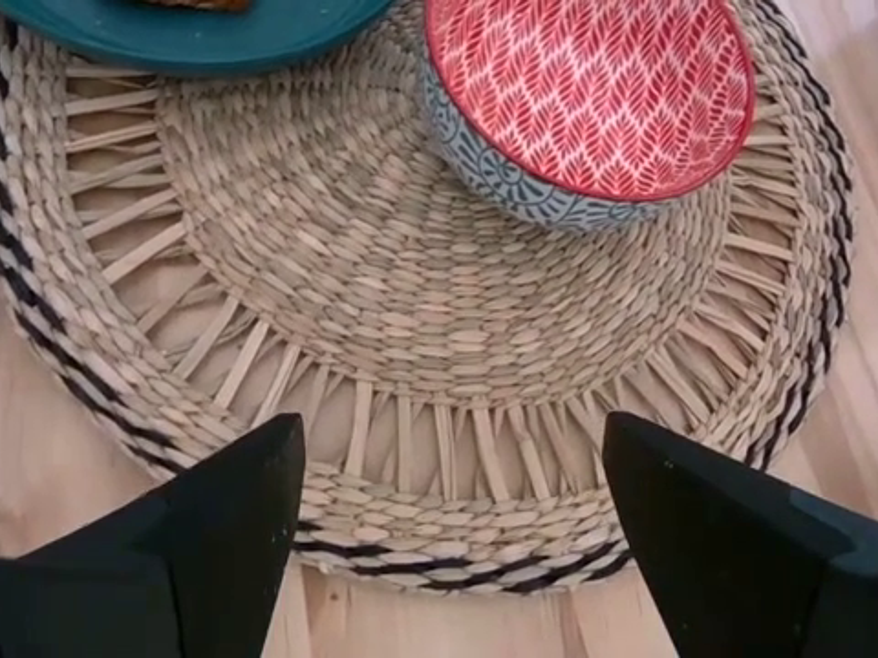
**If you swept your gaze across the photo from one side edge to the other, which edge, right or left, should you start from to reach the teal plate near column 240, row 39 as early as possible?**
left

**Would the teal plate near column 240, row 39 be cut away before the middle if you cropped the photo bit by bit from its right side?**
no

